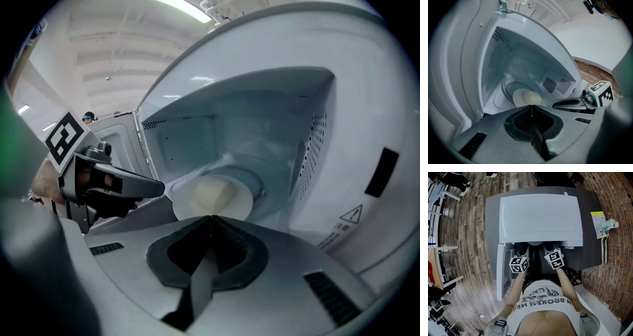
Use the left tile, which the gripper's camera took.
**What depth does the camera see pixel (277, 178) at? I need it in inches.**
9.1

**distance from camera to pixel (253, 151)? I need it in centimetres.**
32.0

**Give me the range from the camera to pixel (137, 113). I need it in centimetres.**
17.7

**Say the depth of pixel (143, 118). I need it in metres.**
0.161

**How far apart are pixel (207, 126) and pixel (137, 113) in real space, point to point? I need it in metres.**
0.229

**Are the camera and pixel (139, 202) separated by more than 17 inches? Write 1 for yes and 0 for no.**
0

